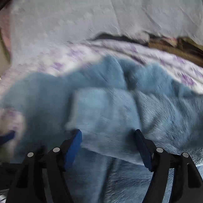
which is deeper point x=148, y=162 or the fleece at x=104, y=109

The fleece at x=104, y=109, by depth.

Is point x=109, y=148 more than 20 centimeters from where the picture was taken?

no

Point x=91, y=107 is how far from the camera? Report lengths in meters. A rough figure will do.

Roughly 0.13 meters from the viewpoint.

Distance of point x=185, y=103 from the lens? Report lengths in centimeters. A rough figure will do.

The depth is 12 centimeters.

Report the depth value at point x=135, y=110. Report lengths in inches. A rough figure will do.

I'd say 5 inches.

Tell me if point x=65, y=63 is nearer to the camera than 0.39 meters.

yes

